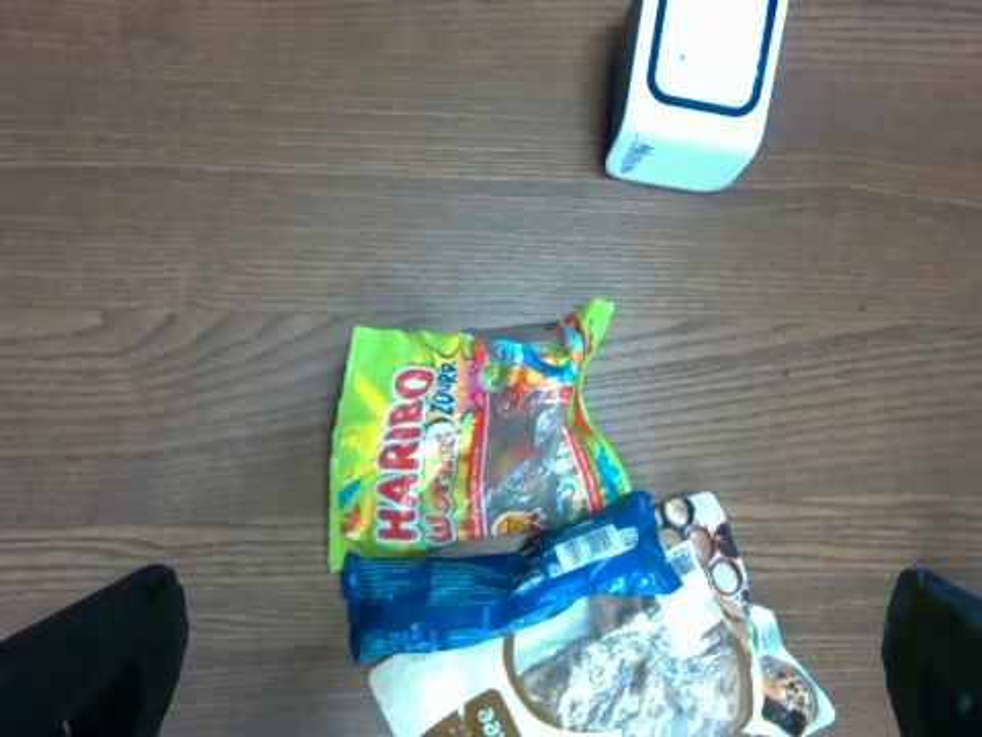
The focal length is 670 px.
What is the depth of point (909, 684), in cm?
8.8
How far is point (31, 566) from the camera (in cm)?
35.7
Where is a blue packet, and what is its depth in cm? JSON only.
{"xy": [430, 604], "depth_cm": 36.0}
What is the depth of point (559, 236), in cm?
43.7
